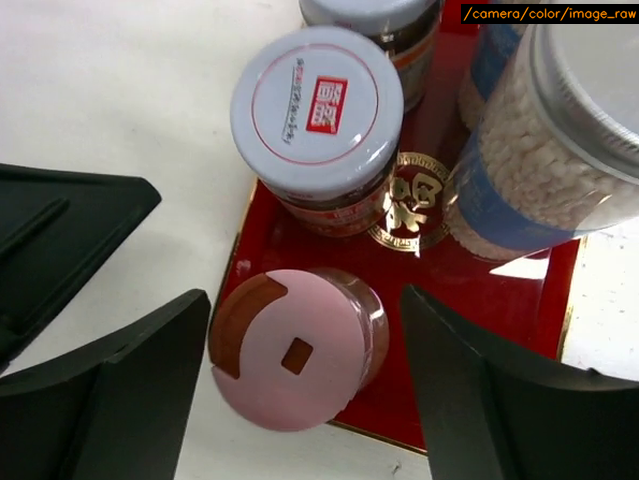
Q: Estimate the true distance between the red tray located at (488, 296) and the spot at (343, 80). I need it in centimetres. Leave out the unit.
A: 13.6
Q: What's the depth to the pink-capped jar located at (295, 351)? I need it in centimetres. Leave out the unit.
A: 12.0
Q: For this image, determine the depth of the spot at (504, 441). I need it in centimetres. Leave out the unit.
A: 6.7
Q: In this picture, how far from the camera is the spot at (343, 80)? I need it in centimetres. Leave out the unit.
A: 14.4
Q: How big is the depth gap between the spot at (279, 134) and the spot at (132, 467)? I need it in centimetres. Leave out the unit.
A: 5.5
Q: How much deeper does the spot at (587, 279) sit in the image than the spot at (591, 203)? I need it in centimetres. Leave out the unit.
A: 10.8
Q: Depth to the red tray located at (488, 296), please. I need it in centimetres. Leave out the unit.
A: 21.7
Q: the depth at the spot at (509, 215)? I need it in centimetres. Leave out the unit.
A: 14.1
